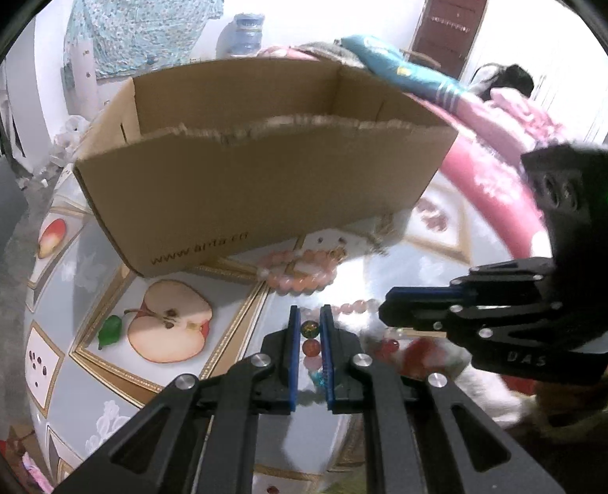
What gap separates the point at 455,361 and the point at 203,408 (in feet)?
0.648

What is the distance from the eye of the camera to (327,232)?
23.1 centimetres

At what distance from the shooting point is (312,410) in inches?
5.35

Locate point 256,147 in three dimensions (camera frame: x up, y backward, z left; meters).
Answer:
(0.054, -0.123, 0.025)

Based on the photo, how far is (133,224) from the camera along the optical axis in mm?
122

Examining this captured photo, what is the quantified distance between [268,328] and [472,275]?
0.473ft

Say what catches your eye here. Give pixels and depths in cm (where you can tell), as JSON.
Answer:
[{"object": "fruit-print tabletop", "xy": [90, 290]}, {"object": "pink bedcover", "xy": [495, 176], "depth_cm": 34.3}]

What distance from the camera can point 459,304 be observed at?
0.390ft

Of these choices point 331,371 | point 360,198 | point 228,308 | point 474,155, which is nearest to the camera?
point 331,371

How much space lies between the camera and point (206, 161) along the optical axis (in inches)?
4.53

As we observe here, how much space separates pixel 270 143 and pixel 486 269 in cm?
15.3

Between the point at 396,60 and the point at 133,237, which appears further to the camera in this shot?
the point at 396,60

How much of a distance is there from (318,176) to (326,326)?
102 mm

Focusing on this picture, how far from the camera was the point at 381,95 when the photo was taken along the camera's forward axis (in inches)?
10.17

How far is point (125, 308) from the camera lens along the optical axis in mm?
151

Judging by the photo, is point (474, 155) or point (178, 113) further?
point (474, 155)

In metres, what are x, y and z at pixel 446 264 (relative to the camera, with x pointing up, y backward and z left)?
(-0.018, -0.233, -0.154)

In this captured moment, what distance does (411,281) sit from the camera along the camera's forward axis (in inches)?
8.37
